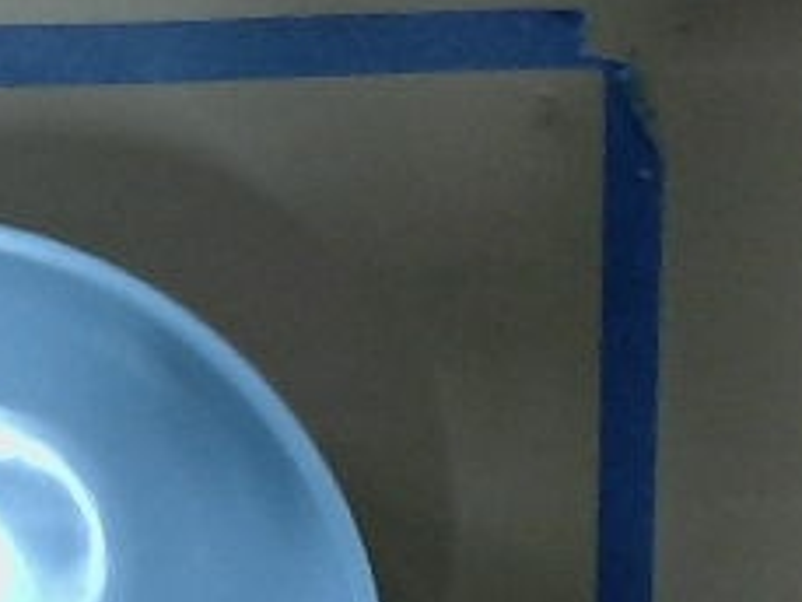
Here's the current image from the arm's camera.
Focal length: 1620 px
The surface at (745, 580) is 0 cm above the table.
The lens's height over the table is 26 cm.
